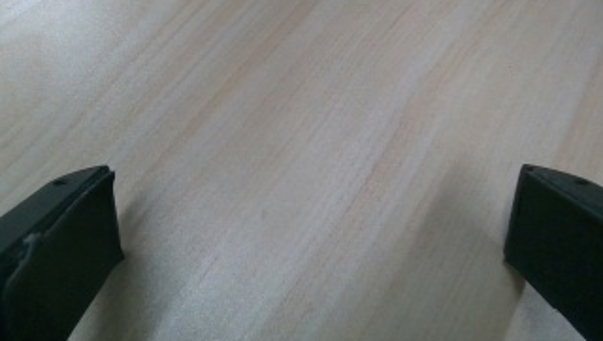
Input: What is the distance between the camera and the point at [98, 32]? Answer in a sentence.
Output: The point at [98, 32] appears at a camera distance of 12.2 cm.
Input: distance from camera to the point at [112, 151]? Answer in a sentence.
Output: The point at [112, 151] lies at roughly 10.5 cm from the camera.
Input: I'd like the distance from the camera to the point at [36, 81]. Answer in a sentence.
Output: The z-distance from the camera to the point at [36, 81] is 11.3 cm.
